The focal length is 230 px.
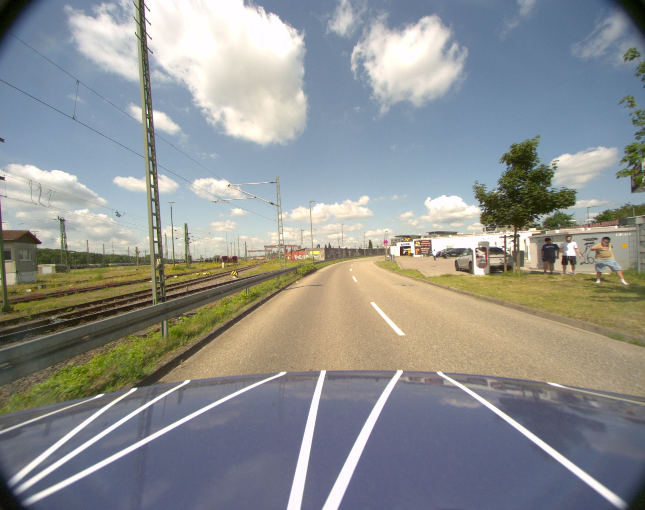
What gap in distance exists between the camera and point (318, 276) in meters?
17.4

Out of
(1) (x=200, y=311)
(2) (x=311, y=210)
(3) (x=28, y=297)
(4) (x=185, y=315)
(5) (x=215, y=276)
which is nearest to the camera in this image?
(4) (x=185, y=315)

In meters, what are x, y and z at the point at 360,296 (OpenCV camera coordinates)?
(1.49, 1.56, 9.12)

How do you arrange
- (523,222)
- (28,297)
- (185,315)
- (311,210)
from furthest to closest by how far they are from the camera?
(311,210)
(28,297)
(523,222)
(185,315)

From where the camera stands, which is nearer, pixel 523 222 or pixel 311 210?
pixel 523 222

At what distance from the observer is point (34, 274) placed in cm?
2703

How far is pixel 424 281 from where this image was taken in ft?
39.7

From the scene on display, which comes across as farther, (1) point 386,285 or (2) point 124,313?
(1) point 386,285

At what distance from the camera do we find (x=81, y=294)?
1536 cm

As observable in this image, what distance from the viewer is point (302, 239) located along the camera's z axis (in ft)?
161

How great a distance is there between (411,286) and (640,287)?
23.1ft

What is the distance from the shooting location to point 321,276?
57.1 ft

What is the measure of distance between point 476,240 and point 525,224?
49.7 metres

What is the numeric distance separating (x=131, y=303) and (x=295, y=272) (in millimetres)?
9246

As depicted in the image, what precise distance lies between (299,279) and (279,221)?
15.4ft

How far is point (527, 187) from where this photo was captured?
872 cm

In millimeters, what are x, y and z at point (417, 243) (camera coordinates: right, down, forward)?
(23486, -3370, 56630)

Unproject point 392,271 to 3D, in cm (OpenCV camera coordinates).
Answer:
(597, 120, 1962)

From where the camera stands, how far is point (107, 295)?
1419cm

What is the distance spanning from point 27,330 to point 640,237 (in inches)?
792

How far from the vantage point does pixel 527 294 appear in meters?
7.40

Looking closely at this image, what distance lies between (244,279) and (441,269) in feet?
56.0

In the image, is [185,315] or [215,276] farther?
[215,276]
